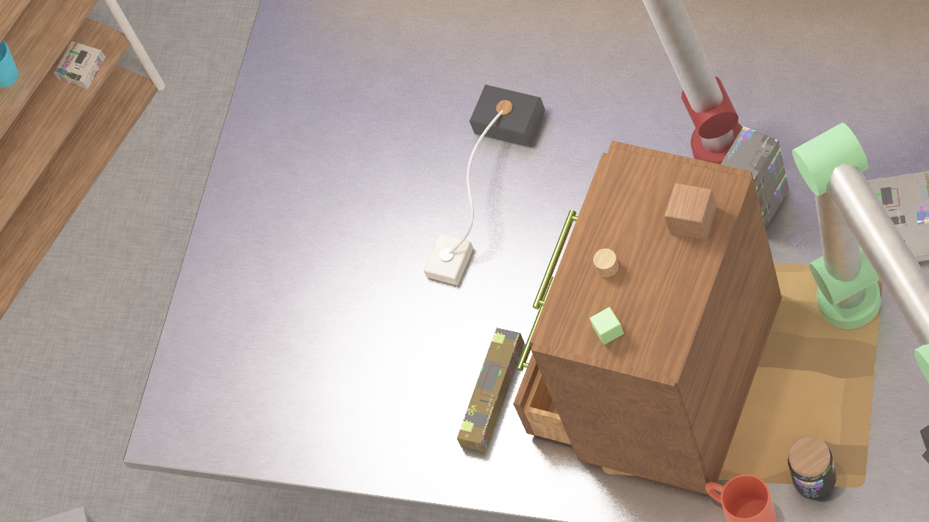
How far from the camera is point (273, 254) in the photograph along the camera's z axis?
4622 mm

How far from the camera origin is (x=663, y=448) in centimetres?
414.6

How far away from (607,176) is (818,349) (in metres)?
0.499

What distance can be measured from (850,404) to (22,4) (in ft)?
6.502

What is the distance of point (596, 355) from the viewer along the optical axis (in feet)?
12.976

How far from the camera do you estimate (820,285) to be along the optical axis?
14.031 ft

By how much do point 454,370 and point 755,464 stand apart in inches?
20.53

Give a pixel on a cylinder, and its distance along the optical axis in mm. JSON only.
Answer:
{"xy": [605, 262], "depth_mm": 3991}

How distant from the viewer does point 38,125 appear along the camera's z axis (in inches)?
225.37

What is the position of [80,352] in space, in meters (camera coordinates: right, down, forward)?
(-0.793, 0.190, 5.689)

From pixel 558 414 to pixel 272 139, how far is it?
0.850 metres

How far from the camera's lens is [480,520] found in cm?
532.9

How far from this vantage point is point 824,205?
3992mm

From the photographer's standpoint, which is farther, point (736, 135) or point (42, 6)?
point (42, 6)

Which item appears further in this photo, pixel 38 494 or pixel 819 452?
pixel 38 494

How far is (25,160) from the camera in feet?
18.671

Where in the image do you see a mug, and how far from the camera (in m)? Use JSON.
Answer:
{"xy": [744, 499], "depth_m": 4.240}

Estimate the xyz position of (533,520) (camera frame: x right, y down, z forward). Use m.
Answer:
(0.107, 0.406, 4.312)

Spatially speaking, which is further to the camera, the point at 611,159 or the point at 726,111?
the point at 726,111
